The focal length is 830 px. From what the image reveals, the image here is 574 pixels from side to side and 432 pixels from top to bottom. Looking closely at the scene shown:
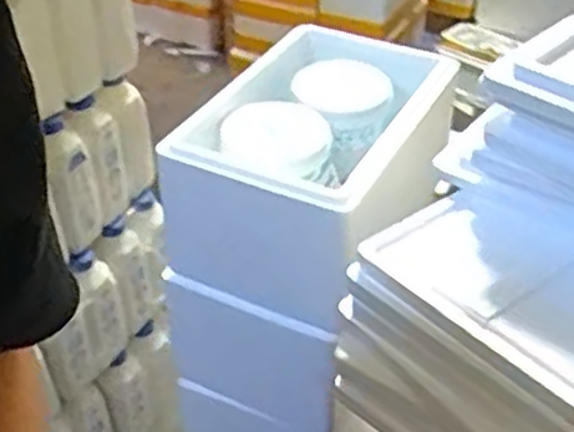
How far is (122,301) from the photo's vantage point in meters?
1.207

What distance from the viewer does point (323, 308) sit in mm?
863

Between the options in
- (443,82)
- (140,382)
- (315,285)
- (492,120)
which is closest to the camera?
(492,120)

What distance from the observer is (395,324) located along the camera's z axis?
0.663 metres

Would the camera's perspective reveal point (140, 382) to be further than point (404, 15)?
No

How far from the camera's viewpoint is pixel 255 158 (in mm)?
914

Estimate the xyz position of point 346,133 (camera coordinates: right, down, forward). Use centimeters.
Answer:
(7.1, -9.8, 98.9)

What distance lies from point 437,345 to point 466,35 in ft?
6.543

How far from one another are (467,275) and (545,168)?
0.110 metres

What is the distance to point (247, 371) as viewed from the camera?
3.560ft

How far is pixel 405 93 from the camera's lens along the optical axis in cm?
104.5

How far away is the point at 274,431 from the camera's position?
107.2 centimetres

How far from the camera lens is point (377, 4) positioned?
165.9 cm

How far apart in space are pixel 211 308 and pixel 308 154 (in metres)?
0.292

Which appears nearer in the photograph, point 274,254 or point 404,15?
point 274,254

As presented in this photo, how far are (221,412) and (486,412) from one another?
1.819ft

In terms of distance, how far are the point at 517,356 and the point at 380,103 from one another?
1.532 feet

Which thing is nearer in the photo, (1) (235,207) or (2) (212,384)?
(1) (235,207)

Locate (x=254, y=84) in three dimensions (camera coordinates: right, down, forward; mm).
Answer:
(-39, -160, 1004)

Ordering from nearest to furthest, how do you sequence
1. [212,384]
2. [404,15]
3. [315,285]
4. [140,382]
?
[315,285] < [212,384] < [140,382] < [404,15]

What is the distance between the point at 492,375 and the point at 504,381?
11 mm

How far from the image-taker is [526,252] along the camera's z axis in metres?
0.732

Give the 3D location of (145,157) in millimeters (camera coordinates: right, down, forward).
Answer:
(-207, -85, 1218)
